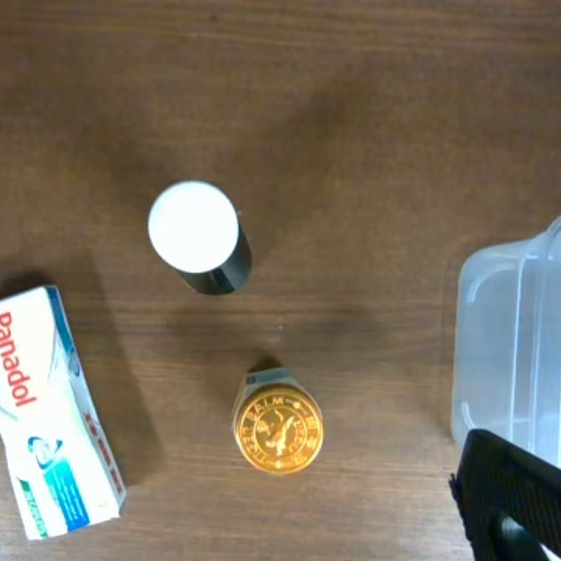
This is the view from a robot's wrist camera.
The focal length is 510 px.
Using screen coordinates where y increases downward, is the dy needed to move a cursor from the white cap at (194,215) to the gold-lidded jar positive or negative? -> positive
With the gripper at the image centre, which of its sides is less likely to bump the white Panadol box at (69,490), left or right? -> right
